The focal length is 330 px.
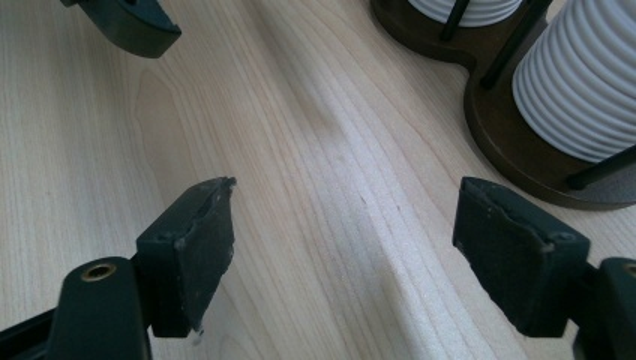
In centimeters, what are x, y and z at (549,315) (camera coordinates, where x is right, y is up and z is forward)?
(4.9, -2.9, 6.8)

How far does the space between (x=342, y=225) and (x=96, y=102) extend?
15.8cm

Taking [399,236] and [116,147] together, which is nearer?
[399,236]

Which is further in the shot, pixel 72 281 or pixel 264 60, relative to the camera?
pixel 264 60

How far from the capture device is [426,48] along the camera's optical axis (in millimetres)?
189

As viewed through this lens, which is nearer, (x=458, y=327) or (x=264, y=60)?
(x=458, y=327)

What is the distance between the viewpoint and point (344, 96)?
0.18 metres

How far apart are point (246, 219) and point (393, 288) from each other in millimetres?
75

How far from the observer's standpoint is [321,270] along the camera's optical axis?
5.80 inches

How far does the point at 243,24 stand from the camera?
0.688 ft

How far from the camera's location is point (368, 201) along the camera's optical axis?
16.0 cm

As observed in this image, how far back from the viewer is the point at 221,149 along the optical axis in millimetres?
173

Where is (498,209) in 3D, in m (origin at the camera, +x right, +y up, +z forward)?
(0.043, -0.007, 0.077)

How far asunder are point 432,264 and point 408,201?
0.03 meters

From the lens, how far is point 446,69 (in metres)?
0.19

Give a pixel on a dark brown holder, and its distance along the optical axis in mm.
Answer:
(518, 158), 156 mm

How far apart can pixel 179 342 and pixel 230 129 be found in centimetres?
10.5

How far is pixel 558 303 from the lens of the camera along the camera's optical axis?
0.07 m
